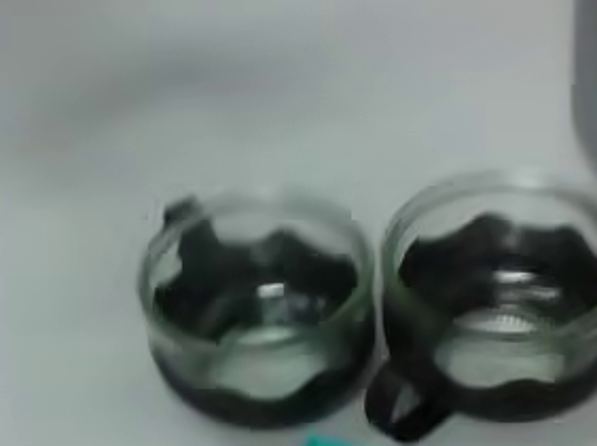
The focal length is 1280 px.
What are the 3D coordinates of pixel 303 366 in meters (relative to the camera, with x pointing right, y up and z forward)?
(0.002, -0.044, 0.395)

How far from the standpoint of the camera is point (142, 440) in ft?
1.393

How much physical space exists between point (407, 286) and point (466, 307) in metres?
0.030

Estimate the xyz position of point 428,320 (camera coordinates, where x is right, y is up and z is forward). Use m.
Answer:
(0.039, -0.030, 0.393)

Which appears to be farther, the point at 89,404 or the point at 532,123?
the point at 532,123

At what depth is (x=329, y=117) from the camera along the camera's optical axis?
21.56 inches

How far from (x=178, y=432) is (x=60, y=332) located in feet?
0.231

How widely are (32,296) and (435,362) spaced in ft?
0.547

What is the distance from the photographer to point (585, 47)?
46.7 cm

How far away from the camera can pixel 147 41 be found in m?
0.608

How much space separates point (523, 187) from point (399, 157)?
0.317 ft

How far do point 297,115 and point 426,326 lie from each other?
0.587 ft

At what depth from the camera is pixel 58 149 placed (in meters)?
0.553

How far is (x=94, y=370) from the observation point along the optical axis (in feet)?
1.481

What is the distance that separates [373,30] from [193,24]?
8.6cm

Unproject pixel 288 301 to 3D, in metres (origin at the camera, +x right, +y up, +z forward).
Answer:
(-0.003, -0.027, 0.451)

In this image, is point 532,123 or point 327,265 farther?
point 532,123

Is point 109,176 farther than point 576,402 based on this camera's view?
Yes

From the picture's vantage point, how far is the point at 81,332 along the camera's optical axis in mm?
467

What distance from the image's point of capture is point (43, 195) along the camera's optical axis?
530 mm

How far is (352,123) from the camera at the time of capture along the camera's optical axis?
1.778 feet
